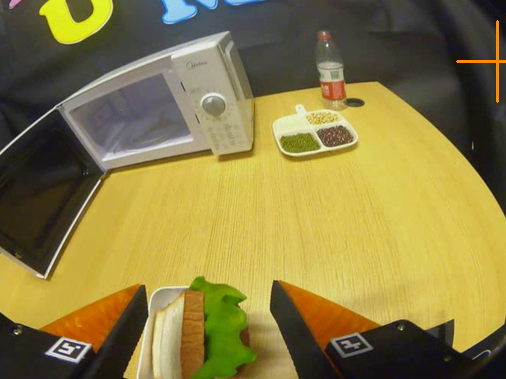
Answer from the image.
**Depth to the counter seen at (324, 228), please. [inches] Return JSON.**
{"estimate_in": 12.4}

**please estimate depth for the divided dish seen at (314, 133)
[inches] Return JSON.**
{"estimate_in": 18.5}

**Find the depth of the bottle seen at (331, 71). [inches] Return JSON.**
{"estimate_in": 18.7}

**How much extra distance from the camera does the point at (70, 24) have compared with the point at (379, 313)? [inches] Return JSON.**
{"estimate_in": 9.2}

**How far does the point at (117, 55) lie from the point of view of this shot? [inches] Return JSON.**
{"estimate_in": 22.5}

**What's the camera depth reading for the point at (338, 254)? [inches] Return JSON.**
{"estimate_in": 11.0}

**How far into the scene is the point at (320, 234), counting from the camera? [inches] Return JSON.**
{"estimate_in": 12.2}

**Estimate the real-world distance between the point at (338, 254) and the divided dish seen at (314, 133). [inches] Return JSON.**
{"estimate_in": 11.3}

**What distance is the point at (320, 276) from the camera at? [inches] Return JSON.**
{"estimate_in": 10.4}

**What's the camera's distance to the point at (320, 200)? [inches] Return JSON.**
{"estimate_in": 13.9}

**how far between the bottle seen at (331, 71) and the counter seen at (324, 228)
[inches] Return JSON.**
{"estimate_in": 15.9}

